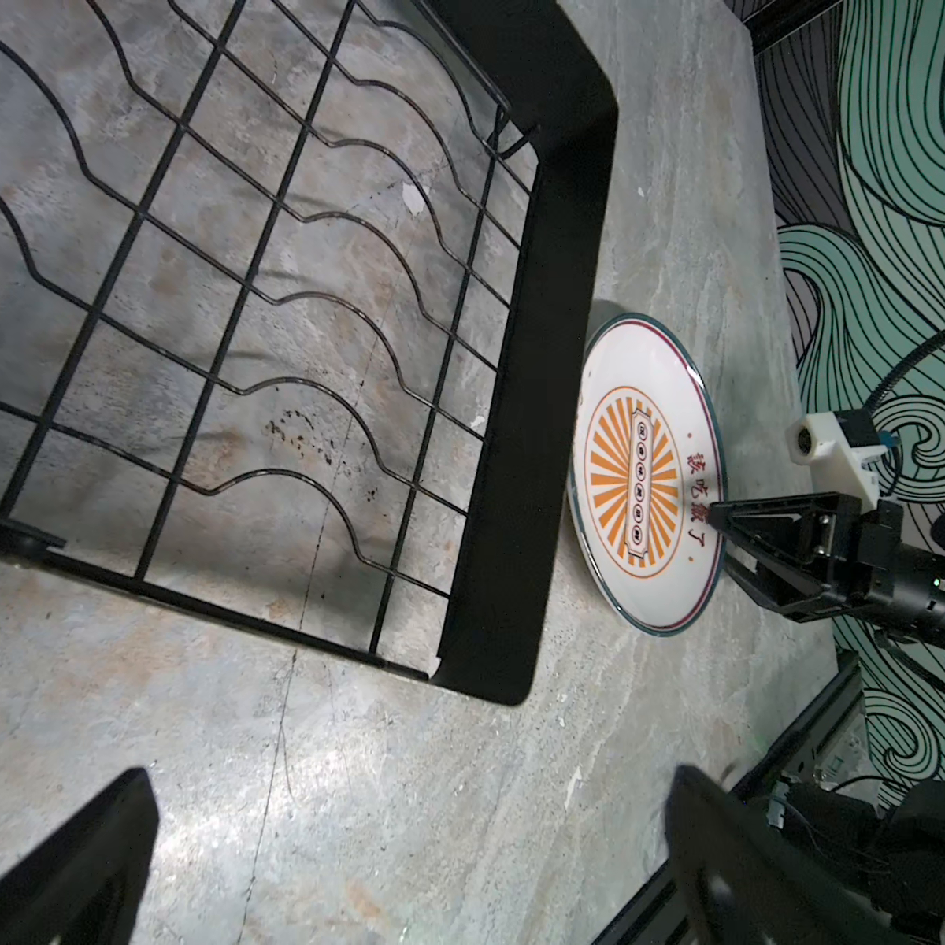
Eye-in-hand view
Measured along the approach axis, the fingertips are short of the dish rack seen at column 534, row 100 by 27 centimeters.
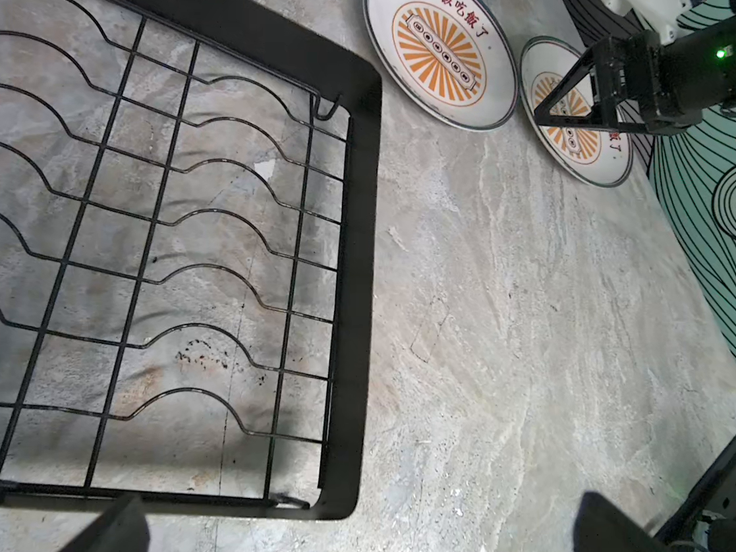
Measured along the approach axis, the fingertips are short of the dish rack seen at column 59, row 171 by 19 centimeters.
